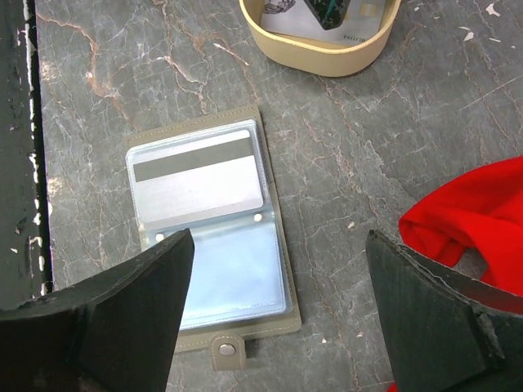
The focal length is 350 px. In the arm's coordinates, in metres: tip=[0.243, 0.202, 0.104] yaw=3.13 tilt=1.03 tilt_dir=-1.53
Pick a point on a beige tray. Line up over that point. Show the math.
Beige tray: pixel (324, 59)
Spot straight below the gripper: (292, 240)
Offset right in the picture ≈ 0.023 m
Offset up in the picture ≈ 0.113 m
Picture right, in the arm's axes = (cos(yaw), sin(yaw)) = (cos(3.13), sin(3.13)) = (-1.000, 0.012)
Picture up, in the arm's axes = (-sin(yaw), cos(yaw)) = (-0.012, -1.000)
Move = offset right × picture right + offset up × picture up = 0.023 × (-1.000, 0.012) + 0.113 × (-0.012, -1.000) = (-0.024, -0.113) m
Target = tip + move = (0.243, 0.202) + (-0.024, -0.113) = (0.219, 0.089) m
Distance to move = √((-0.024)² + (-0.113)²) = 0.116 m
Lined up before moving (within 0.02 m)? 0.116 ≥ 0.02, so no
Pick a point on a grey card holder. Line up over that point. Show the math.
Grey card holder: pixel (203, 189)
Spot straight below the gripper: (292, 240)
Offset right in the picture ≈ -0.059 m
Offset up in the picture ≈ 0.034 m
Picture right, in the arm's axes = (cos(yaw), sin(yaw)) = (cos(3.13), sin(3.13)) = (-1.000, 0.012)
Picture up, in the arm's axes = (-sin(yaw), cos(yaw)) = (-0.012, -1.000)
Move = offset right × picture right + offset up × picture up = -0.059 × (-1.000, 0.012) + 0.034 × (-0.012, -1.000) = (0.059, -0.035) m
Target = tip + move = (0.243, 0.202) + (0.059, -0.035) = (0.302, 0.167) m
Distance to move = √(0.059² + (-0.035)²) = 0.069 m
Lined up before moving (within 0.02 m)? 0.069 ≥ 0.02, so no
